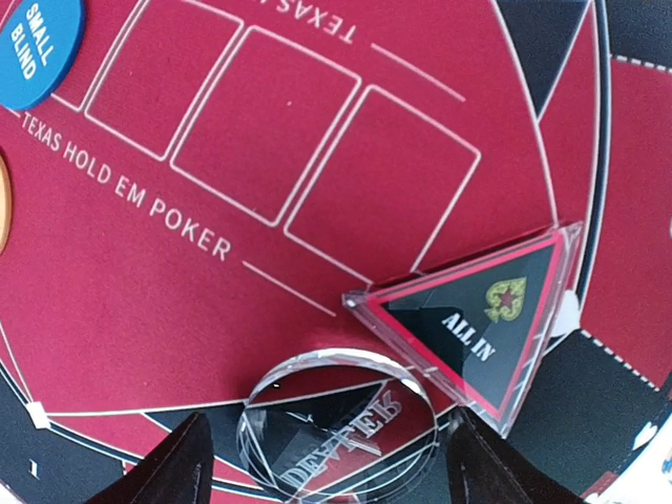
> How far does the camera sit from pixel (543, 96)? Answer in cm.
It's 8.6 centimeters away.
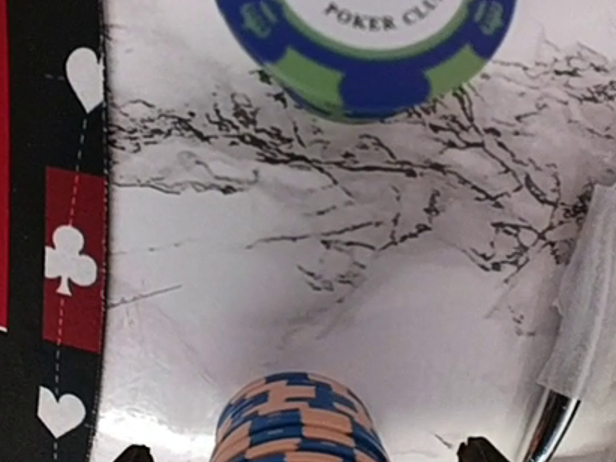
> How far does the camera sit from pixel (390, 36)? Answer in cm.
It's 5.8 centimeters away.
